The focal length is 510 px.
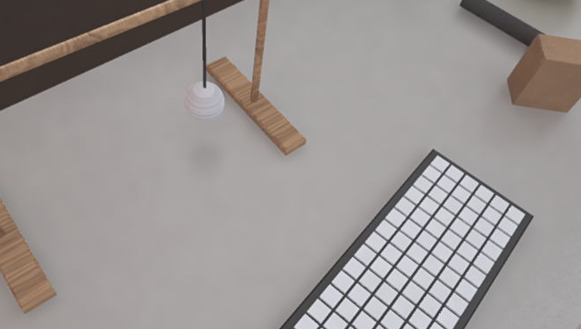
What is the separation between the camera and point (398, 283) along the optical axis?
497 millimetres

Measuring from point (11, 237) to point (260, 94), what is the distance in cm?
30.8

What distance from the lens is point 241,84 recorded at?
622 mm

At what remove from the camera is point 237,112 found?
24.11 inches

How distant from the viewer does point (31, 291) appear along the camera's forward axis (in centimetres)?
45.1

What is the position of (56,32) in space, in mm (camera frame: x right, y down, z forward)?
(-416, -234, 899)

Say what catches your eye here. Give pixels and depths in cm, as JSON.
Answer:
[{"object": "box", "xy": [555, 73], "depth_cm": 62.8}, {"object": "keyboard", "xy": [402, 282], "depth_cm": 49.9}, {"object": "ball", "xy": [203, 101], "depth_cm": 52.4}]

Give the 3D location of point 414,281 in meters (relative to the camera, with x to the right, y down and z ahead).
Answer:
(0.121, 0.113, 0.502)

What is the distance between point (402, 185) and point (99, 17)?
26.52 inches

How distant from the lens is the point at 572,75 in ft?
2.063

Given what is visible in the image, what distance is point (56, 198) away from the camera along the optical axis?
518 millimetres

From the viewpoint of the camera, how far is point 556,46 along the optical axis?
628 millimetres

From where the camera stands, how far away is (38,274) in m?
0.461
